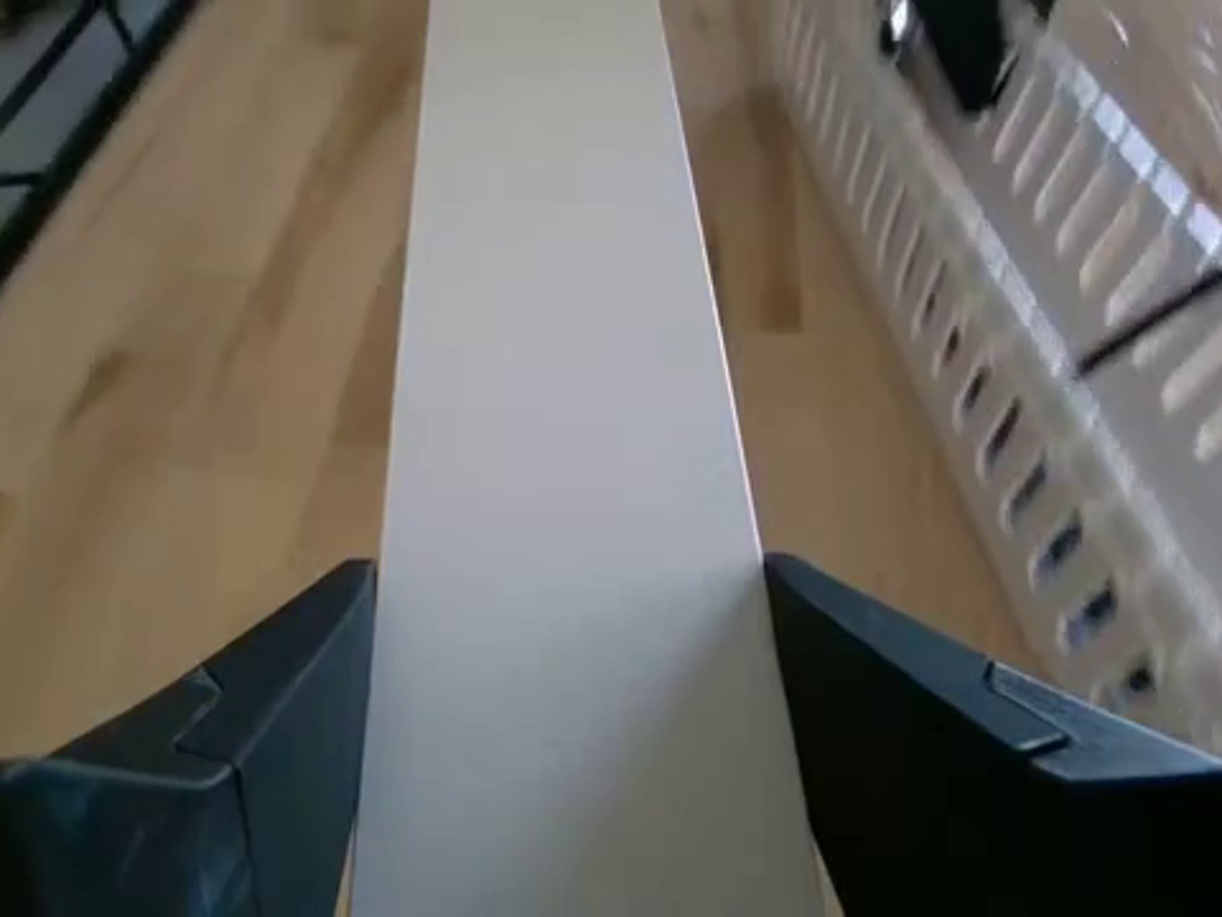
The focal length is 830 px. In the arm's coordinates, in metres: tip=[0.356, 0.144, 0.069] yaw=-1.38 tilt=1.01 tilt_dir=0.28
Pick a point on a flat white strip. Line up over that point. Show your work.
Flat white strip: at (563, 383)
Spot straight below the gripper: (579, 601)
Error right in the picture: about 0.000 m
Error up in the picture: about 0.026 m
Picture right, in the arm's axes = (cos(yaw), sin(yaw)) = (cos(-1.38), sin(-1.38)) = (0.190, -0.982)
Picture up, in the arm's axes = (-sin(yaw), cos(yaw)) = (0.982, 0.190)
Move = error right * picture right + error up * picture up = 0.000 * (0.190, -0.982) + 0.026 * (0.982, 0.190) = (0.026, 0.005) m
New position = tip + move = (0.356, 0.144) + (0.026, 0.005) = (0.382, 0.149) m
Distance to move = sqrt(0.026^2 + 0.005^2) = 0.026 m
Already lined up (within 0.02 m)? 0.026 >= 0.02, so no
